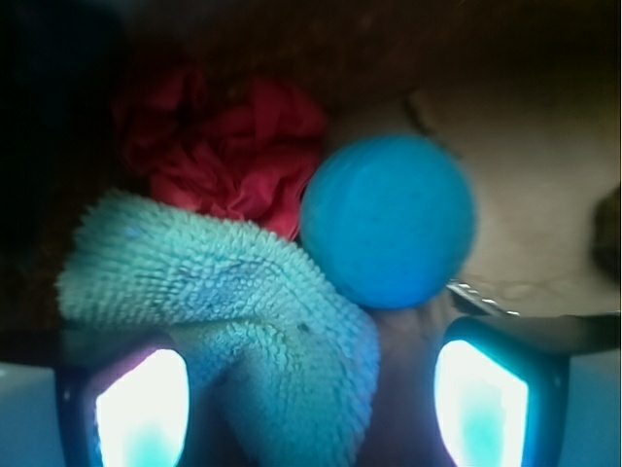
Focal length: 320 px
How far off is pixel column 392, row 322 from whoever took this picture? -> approximately 0.092 meters
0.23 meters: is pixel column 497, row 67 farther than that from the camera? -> no
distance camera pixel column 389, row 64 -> approximately 0.095 meters
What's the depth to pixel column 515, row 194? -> approximately 0.089 meters
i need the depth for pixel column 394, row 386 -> approximately 0.090 meters
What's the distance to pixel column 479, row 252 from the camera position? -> approximately 0.090 meters
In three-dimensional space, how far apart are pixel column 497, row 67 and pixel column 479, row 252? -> approximately 0.057 meters
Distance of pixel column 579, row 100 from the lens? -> approximately 0.086 meters
